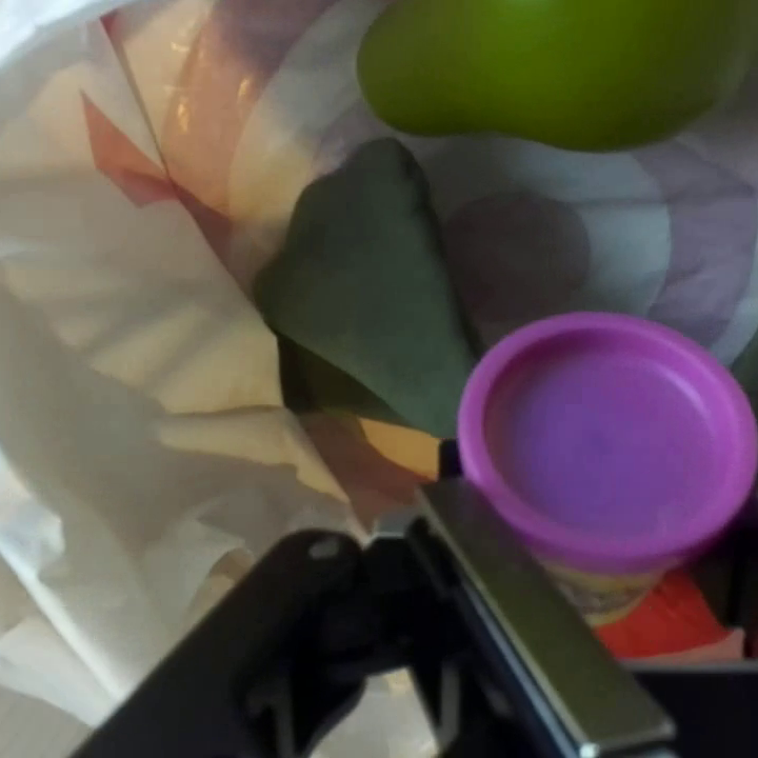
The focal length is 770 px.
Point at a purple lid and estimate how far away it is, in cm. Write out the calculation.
Location: (612, 441)
Opposite edges: (506, 336), (711, 541)
Apparent span = sqrt((711 - 506)^2 + (541 - 336)^2) = 290 px
Physical span: about 4.8 cm
Distance from the camera = focal length * physical span / apparent span = 770 * 4.8 / 290 = 12.7 cm
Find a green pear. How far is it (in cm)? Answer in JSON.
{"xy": [567, 62], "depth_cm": 13.4}
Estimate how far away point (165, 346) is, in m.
0.194
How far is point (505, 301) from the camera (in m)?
0.233
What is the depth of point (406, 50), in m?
0.164
